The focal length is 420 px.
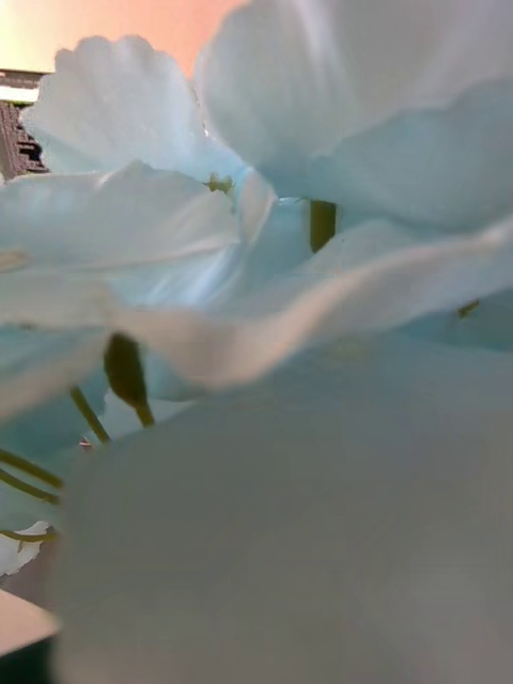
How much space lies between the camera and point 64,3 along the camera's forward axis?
1459 mm

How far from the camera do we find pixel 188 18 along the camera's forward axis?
1.428 m

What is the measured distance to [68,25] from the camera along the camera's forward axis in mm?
1485
